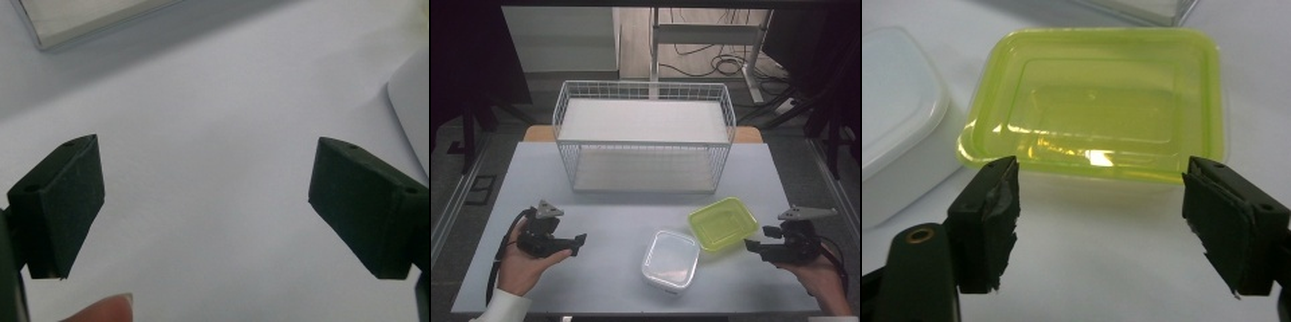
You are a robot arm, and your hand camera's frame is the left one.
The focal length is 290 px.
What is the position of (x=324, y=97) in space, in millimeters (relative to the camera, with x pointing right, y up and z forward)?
(86, 50, 238)

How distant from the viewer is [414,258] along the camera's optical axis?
7.8 centimetres

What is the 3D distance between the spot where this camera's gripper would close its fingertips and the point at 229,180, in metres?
0.09

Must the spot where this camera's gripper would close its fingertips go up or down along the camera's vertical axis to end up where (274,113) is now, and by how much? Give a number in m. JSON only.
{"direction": "up", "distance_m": 0.038}

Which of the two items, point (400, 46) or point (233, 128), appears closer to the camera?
point (233, 128)

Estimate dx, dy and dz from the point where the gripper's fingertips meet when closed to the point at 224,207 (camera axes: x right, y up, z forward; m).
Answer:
(0.007, -0.029, 0.082)

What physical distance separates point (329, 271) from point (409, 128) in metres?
0.12

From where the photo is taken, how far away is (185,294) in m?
0.17

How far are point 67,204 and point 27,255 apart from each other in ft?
0.05

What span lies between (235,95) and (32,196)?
0.18 meters

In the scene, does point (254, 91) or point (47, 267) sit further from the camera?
point (254, 91)

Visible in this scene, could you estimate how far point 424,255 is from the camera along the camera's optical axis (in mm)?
75

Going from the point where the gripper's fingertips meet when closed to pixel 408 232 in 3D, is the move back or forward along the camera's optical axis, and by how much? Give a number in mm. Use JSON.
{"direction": "back", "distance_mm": 34}

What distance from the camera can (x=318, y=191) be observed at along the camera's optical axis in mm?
107

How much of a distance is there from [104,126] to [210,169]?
0.08 meters

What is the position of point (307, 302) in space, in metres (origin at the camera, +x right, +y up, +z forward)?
(0.056, -0.085, 0.180)

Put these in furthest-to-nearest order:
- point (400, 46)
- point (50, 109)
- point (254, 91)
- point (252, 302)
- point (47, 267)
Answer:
point (400, 46)
point (254, 91)
point (50, 109)
point (252, 302)
point (47, 267)

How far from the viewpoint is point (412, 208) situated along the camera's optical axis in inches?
2.99

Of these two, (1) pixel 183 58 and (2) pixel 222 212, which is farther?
(1) pixel 183 58

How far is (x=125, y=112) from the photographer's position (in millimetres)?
209

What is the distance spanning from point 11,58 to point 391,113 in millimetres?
301

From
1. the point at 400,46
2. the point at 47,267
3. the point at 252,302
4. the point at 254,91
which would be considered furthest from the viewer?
the point at 400,46

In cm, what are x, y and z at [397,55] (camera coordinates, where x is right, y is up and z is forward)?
(15.6, 9.1, 26.4)

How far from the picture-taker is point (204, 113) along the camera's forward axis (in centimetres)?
21.8

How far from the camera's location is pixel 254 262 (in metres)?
0.18

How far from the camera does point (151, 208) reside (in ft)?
0.61

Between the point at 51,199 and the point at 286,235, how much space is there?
0.16 meters
